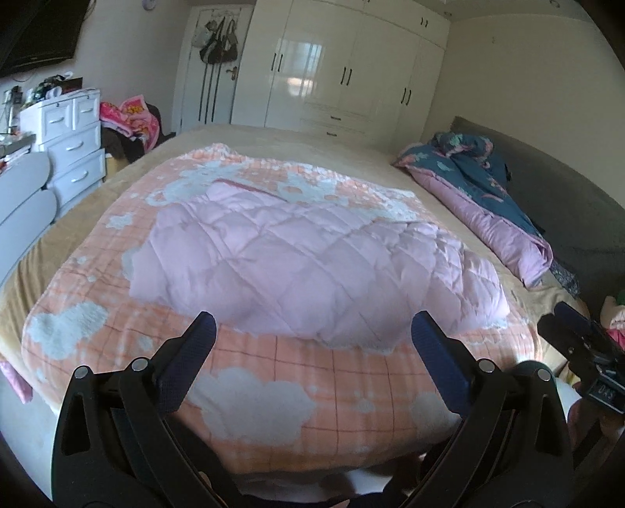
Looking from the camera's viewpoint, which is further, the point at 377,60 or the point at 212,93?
the point at 212,93

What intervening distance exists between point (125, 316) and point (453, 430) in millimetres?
490

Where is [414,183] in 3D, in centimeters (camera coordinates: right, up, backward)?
(58.1, 37.6, -124.7)

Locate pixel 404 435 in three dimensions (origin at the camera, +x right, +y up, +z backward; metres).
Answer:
(0.120, -0.242, -0.227)

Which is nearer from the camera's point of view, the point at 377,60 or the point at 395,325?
the point at 395,325

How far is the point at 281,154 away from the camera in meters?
1.051

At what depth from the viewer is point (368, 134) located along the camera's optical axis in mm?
2682

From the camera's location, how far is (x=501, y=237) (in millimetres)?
713

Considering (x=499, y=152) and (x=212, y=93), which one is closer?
(x=499, y=152)

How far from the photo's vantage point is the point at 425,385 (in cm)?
27.8

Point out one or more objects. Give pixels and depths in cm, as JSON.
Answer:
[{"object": "pale pink quilted garment", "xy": [313, 266], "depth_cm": 27.4}]

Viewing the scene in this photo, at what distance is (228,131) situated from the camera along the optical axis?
132.6 cm

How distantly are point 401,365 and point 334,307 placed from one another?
0.501 ft

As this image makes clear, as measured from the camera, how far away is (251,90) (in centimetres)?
221.1

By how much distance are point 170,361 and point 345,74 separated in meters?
2.983

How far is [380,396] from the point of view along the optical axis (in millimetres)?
262

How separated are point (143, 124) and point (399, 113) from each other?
2845 millimetres

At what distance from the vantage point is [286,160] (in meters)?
0.984
